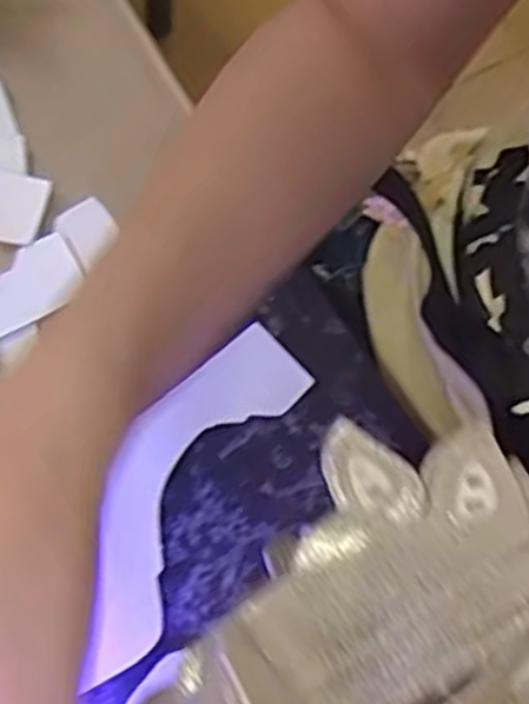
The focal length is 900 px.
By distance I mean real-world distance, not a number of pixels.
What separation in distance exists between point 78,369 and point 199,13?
133.0 centimetres

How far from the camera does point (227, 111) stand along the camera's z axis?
297 millimetres

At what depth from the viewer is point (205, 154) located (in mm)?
277

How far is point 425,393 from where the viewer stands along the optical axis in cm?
40.8

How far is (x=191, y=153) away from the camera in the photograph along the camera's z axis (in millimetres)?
277

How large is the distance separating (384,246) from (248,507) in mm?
151

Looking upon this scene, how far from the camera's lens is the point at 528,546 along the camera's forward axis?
0.225 metres

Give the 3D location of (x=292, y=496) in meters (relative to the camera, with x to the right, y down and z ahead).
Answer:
(0.010, 0.054, 0.340)

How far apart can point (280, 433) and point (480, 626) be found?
14.6 centimetres

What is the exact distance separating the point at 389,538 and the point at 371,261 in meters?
0.222

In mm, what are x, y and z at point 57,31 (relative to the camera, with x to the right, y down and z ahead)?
(-105, -162, 443)

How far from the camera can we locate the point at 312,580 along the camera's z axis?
0.213 meters

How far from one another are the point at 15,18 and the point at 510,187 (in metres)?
0.244

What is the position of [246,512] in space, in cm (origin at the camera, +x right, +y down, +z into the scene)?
(-0.7, 6.0, 33.5)

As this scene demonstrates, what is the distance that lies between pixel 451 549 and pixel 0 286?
0.759 ft

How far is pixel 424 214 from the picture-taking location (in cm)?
41.7

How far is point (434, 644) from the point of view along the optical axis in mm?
208

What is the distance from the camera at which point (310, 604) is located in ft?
0.684
